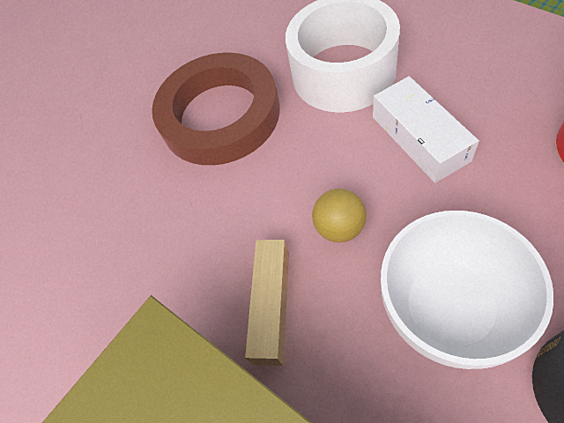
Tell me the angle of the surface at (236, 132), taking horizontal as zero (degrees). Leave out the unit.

0

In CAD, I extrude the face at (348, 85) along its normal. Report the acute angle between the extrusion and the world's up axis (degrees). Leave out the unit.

90

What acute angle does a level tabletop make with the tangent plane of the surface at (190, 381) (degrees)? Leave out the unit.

0

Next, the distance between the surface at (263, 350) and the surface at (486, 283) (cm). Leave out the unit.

15.8

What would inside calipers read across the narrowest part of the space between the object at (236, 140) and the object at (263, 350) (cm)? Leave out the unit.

9.4

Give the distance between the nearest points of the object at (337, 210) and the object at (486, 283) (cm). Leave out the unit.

3.0

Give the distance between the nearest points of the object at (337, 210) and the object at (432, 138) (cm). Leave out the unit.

6.3

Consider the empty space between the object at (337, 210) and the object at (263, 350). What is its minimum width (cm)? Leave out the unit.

2.4

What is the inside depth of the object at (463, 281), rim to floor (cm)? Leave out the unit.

4.3

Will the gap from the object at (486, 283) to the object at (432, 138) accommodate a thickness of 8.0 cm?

No

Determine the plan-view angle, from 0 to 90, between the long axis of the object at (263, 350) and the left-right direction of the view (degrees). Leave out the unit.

87

